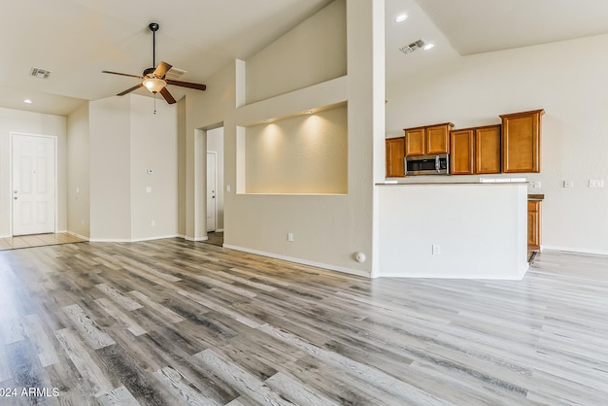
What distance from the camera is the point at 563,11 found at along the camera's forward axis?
448 centimetres

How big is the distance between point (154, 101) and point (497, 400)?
7.67m

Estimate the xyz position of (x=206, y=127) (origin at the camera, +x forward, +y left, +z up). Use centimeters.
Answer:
(656, 214, 165)

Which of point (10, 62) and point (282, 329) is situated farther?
point (10, 62)

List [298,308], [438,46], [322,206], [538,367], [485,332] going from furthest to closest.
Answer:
[438,46], [322,206], [298,308], [485,332], [538,367]

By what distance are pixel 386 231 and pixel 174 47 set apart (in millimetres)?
4430

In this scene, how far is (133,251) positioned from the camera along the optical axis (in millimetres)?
5495

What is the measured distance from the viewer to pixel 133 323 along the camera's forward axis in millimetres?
2453

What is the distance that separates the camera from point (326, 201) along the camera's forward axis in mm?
4261

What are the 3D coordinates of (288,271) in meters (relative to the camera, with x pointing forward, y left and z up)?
(4.11, 0.21, -0.94)

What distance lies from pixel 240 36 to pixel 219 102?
1497 millimetres

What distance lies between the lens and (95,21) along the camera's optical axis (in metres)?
4.00

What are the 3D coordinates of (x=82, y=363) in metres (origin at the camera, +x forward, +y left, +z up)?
(1.87, 1.39, -1.01)

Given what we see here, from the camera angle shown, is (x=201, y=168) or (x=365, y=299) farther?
(x=201, y=168)

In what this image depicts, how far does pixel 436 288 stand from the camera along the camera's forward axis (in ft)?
11.0

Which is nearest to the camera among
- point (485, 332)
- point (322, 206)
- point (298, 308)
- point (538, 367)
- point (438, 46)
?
point (538, 367)

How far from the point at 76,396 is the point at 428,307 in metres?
2.66

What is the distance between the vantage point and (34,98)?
6.44 m

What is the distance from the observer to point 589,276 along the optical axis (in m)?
3.81

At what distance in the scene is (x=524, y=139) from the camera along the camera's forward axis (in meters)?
5.44

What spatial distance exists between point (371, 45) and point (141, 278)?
4091 mm

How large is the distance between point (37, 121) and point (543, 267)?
1099cm

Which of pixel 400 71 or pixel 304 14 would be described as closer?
pixel 304 14
